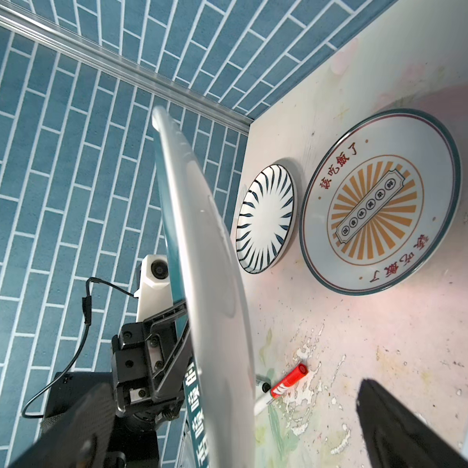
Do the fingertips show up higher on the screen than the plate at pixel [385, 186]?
No.
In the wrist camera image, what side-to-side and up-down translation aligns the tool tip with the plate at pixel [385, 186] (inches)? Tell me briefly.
I'd say 7.0 inches right and 0.4 inches up.
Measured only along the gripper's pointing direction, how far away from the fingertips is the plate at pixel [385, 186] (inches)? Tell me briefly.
Still 9.2 inches.
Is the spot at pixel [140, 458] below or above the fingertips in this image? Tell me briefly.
The spot at pixel [140, 458] appears below the fingertips in the image.
